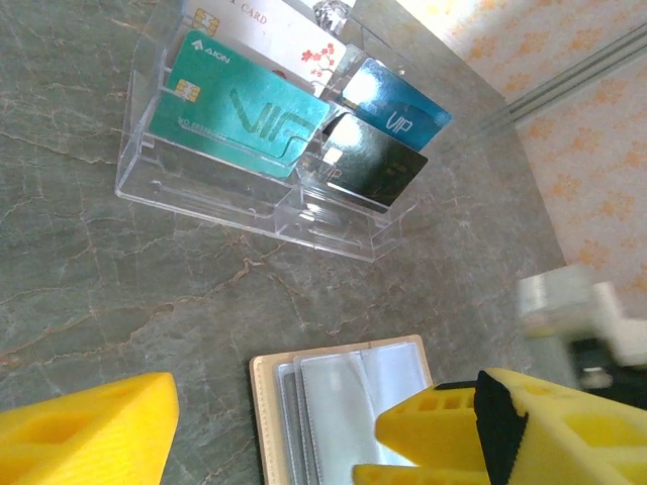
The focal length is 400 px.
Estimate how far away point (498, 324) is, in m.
0.434
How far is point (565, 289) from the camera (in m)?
0.135
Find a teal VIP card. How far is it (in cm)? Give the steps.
Position in the image: (229, 110)
Opposite edges: (168, 78), (305, 147)
Size in pixels = sqrt((305 - 168)^2 + (147 - 78)^2) = 153 px
Physical size: about 8.2 cm
Depth = focal length * physical size / size in pixels = 400 * 8.2 / 153 = 21.4 cm
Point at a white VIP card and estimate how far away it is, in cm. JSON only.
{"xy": [266, 30], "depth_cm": 19.9}
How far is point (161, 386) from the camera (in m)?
0.087
